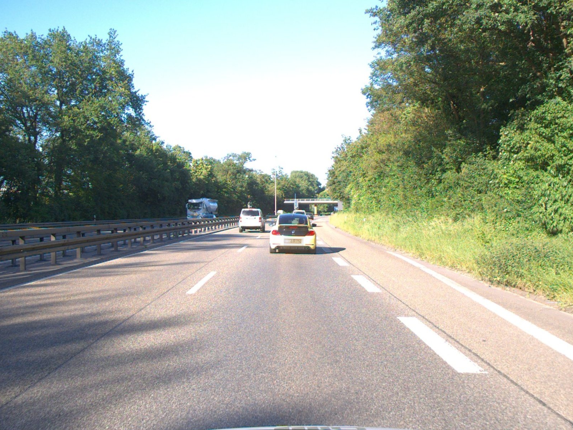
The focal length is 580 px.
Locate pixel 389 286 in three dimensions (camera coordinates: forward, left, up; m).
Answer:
(12.33, -2.19, -1.44)

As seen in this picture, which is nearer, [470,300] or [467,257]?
[470,300]

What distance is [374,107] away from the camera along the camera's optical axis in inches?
1339

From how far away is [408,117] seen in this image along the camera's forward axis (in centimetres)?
3720

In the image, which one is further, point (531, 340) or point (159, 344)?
point (531, 340)

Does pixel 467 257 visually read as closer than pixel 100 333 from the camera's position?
No

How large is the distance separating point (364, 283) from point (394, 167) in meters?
31.6

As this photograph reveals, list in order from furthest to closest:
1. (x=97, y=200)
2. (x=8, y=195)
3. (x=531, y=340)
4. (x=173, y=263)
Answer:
(x=97, y=200) → (x=8, y=195) → (x=173, y=263) → (x=531, y=340)

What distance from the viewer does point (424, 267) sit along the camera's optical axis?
53.8 ft

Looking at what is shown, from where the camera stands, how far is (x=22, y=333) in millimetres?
7138

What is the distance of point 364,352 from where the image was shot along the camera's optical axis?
21.1ft

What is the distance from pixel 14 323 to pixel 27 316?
1.51 ft

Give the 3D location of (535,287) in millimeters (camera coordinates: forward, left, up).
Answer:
(11420, -4934, -1363)

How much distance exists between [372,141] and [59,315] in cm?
4228

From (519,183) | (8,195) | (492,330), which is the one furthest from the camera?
(8,195)

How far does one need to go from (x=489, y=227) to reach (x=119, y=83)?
48.3 metres

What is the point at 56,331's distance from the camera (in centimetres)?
737

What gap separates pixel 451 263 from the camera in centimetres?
1692

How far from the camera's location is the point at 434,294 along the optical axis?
11269 mm

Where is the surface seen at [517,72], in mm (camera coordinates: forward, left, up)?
(22044, -8834, 5189)

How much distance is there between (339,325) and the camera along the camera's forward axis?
7.92 m

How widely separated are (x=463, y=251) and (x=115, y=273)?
29.8ft

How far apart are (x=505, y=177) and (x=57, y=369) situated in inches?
841
